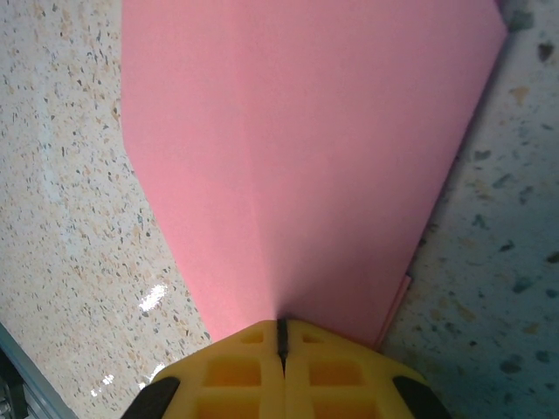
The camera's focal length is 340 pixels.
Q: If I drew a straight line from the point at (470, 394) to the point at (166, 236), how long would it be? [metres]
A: 0.095 m
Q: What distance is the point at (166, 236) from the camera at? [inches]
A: 4.6 in
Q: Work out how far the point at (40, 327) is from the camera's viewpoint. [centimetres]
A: 22.6 cm
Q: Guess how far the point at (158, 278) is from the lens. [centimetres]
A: 12.6 cm
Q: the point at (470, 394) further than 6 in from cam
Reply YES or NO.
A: NO
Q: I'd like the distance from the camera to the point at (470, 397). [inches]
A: 2.7 in
